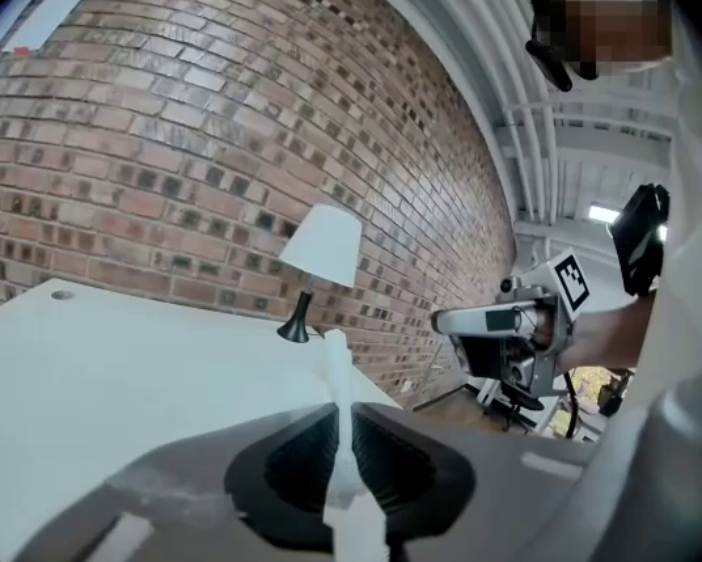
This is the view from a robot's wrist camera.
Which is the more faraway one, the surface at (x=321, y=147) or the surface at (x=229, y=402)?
the surface at (x=321, y=147)
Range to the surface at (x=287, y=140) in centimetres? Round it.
about 51 cm
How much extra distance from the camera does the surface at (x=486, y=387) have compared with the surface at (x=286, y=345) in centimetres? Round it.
about 187 cm
